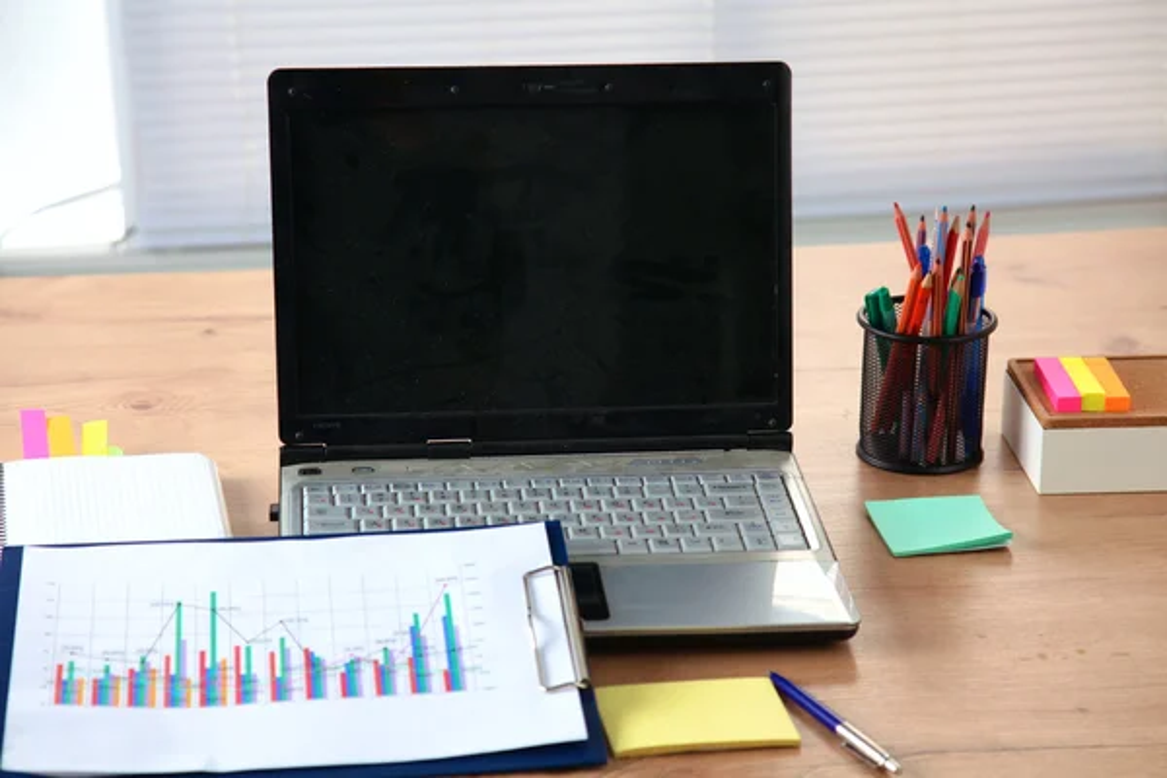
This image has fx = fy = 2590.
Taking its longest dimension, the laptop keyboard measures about 1 foot.
